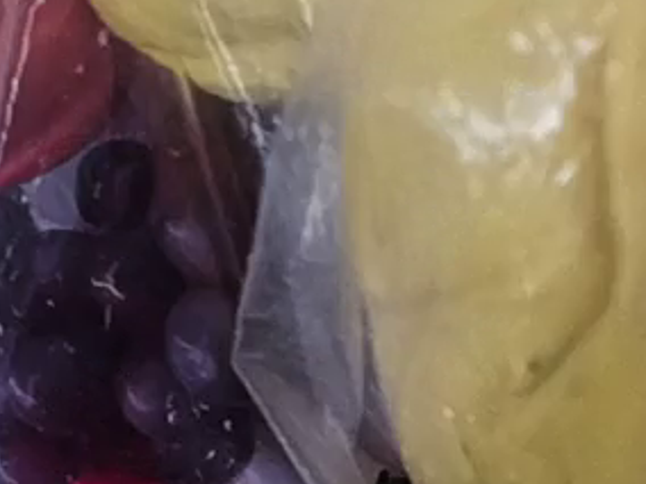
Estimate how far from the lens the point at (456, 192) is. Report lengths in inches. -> About 2.6 in
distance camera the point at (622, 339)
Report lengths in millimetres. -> About 64 mm
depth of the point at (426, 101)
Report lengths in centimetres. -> About 6.6 cm
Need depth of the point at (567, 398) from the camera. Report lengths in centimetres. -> About 6.5 cm
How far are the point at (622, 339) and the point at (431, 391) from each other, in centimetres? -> About 1.8 cm
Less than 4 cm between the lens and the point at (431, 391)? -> No
